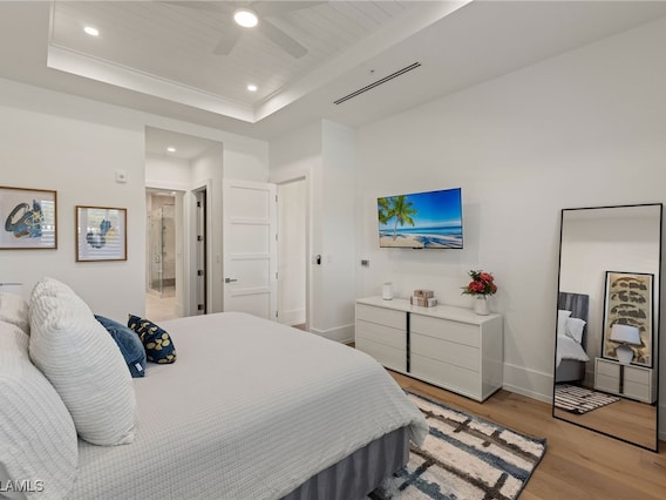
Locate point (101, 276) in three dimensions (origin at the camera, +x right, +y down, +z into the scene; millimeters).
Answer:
(-2406, 274, 3553)

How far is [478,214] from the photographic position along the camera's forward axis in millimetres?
3164

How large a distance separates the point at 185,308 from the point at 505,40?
5395mm

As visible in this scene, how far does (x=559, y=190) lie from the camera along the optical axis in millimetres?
2664

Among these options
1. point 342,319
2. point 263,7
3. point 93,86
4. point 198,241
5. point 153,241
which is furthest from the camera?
point 153,241

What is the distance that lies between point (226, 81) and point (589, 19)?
310 cm

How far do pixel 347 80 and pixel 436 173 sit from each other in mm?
1276

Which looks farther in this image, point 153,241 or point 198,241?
point 153,241

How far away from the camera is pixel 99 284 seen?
3541 millimetres

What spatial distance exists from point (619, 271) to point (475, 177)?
4.46 feet

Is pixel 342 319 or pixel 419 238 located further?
pixel 342 319

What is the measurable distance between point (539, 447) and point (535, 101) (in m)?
2.59

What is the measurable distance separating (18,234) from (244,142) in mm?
2636

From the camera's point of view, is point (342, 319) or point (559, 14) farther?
point (342, 319)

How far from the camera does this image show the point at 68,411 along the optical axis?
1.03 meters

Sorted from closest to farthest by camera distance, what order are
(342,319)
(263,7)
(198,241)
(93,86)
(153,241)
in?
(263,7) < (93,86) < (342,319) < (198,241) < (153,241)

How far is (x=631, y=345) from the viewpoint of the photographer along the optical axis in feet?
7.47

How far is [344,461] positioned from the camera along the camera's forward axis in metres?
1.50

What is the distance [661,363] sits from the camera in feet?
7.29

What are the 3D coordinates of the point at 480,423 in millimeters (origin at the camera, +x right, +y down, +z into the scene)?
(1034, 1214, 2360)

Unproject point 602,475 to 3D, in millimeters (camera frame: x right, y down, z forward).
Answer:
(1492, 1250, 1853)

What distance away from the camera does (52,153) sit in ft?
10.7

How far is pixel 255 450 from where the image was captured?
1.23 m
